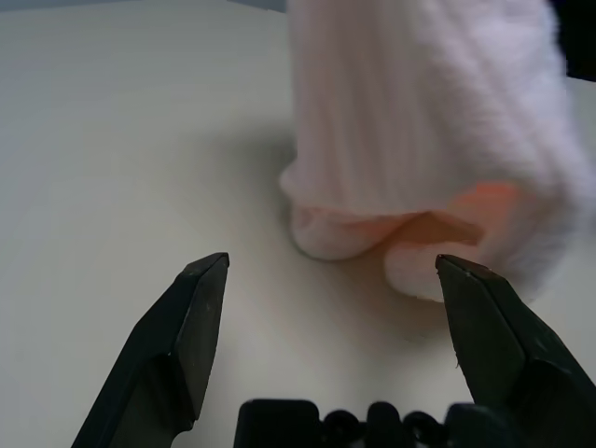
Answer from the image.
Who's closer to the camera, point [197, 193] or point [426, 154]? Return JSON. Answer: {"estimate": "point [426, 154]"}
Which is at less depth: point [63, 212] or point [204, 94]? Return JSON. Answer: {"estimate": "point [63, 212]"}
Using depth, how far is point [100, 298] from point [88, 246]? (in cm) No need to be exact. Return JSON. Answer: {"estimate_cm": 5}
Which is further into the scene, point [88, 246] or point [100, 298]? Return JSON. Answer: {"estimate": "point [88, 246]"}
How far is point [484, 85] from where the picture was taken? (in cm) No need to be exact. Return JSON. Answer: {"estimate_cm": 10}
